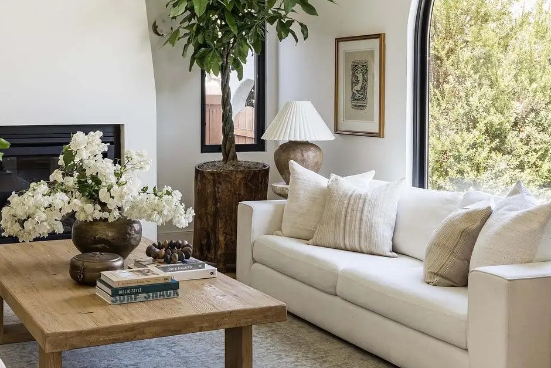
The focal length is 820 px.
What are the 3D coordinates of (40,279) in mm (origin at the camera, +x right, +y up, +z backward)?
(-1013, -409, -3540)

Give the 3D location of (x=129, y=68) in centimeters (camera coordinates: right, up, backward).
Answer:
(-100, 79, -569)

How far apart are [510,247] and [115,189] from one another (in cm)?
163

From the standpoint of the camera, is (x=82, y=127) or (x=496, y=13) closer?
(x=496, y=13)

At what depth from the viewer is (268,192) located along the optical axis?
22.4ft

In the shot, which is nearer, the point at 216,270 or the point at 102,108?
the point at 216,270

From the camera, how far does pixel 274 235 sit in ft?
15.7

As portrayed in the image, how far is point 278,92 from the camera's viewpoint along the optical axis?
686 centimetres

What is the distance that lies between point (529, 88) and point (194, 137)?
3.03 metres

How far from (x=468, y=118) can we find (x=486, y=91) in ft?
0.70

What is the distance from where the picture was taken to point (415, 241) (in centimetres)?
427

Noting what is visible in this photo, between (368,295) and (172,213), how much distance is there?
37.9 inches

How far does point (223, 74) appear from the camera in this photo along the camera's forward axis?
5797 mm

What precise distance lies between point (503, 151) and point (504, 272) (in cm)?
167

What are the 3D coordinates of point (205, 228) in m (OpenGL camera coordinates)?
(-0.49, -0.31, -5.75)

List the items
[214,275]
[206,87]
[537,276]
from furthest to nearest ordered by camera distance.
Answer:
[206,87], [214,275], [537,276]

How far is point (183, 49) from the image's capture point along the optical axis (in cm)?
614

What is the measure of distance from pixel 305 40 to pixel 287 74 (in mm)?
461

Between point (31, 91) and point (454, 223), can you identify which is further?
point (31, 91)

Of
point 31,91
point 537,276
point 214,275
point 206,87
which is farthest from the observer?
point 206,87

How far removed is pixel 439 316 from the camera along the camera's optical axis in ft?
10.7

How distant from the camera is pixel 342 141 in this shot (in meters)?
5.97

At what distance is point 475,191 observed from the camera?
4029mm
